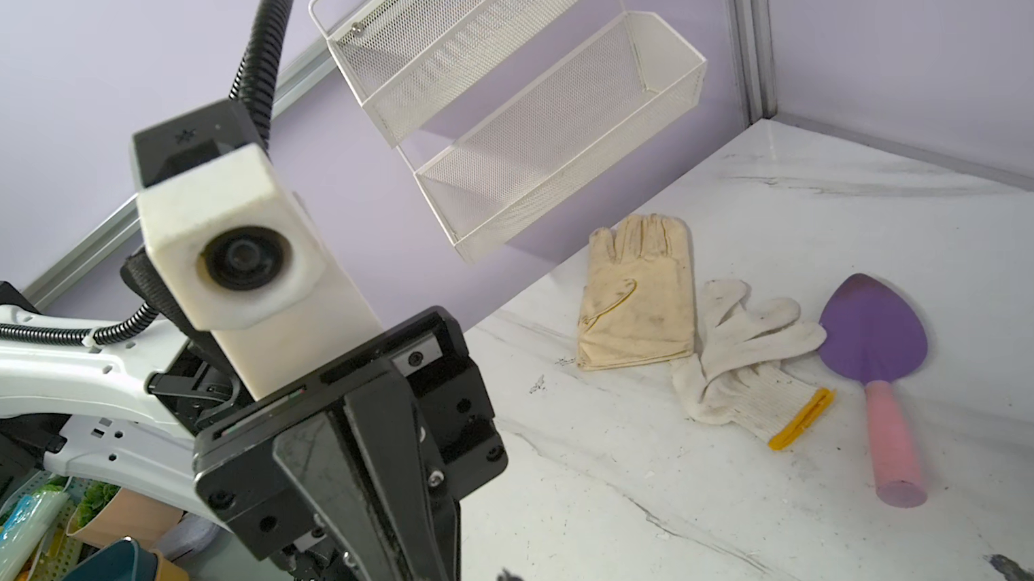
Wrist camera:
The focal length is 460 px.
Would the robot find the fabric glove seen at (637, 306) too wide for its fingers, which open to 20 cm? Yes or no?
Answer: No
Someone wants to drag the fabric glove to the plastic garden trowel. Do they drag it right or left in the picture?
Answer: Right
To place the fabric glove at the yellow strip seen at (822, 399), which direction across the image would it travel, left or right?
Answer: Right
To reach the fabric glove in this image, which way should the yellow strip go vertically?
Answer: Up
Measured from the camera, is the fabric glove closer or farther than the yellow strip?
Answer: Farther
